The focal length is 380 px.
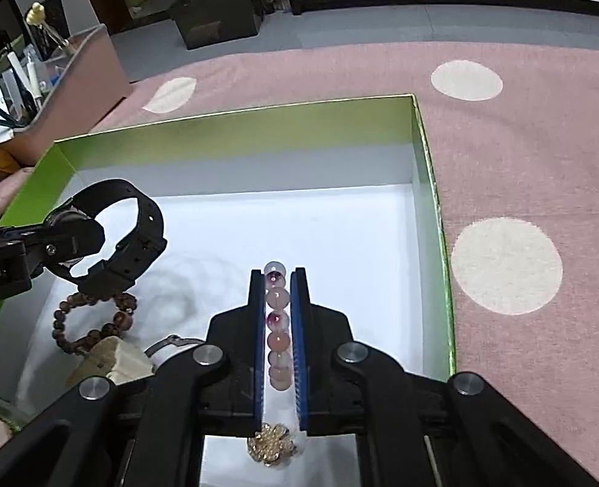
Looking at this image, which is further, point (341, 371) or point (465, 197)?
point (465, 197)

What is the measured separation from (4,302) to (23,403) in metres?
0.075

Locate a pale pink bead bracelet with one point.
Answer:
[278,313]

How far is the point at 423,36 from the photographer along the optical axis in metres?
1.228

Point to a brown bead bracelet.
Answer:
(91, 320)

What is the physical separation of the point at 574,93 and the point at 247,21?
1.513 metres

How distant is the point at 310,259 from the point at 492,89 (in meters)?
0.238

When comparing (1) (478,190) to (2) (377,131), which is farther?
(1) (478,190)

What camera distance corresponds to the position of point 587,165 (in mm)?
224

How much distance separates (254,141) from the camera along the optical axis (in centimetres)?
23.2

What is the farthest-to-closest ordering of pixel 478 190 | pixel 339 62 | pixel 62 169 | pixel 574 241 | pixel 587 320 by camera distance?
pixel 339 62, pixel 62 169, pixel 478 190, pixel 574 241, pixel 587 320

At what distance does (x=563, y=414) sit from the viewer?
0.143m

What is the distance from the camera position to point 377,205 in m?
0.244

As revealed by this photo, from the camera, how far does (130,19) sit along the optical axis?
2217 millimetres

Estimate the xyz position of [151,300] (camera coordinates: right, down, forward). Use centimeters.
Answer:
(-9.7, 4.0, 23.5)

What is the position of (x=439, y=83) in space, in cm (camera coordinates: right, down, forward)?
(13.4, -14.5, 31.3)

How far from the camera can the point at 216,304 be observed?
22.4 cm

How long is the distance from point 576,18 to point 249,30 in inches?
62.38

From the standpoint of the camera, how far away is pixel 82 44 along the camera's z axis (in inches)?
13.38

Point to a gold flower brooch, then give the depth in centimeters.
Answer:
[277,445], 16.0 centimeters
